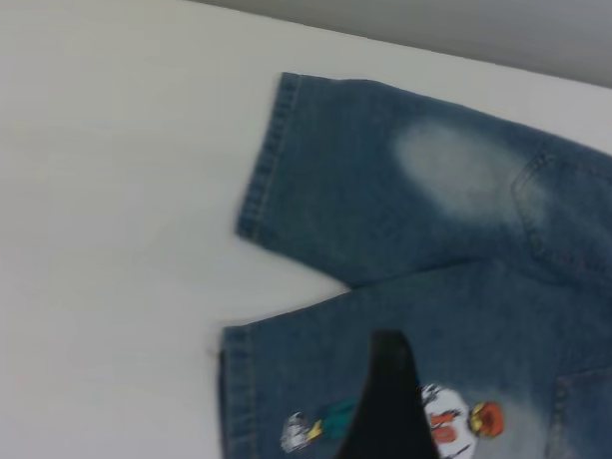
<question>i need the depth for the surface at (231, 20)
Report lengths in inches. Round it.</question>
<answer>24 inches.</answer>
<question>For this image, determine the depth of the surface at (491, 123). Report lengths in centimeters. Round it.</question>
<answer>61 centimeters.</answer>
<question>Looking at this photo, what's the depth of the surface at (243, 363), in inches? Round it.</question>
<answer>17 inches.</answer>
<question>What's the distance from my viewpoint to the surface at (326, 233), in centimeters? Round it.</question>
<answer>50 centimeters.</answer>
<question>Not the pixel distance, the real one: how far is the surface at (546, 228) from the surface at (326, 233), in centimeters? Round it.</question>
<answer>22 centimeters.</answer>
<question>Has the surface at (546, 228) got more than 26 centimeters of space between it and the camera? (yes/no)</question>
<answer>Yes.</answer>
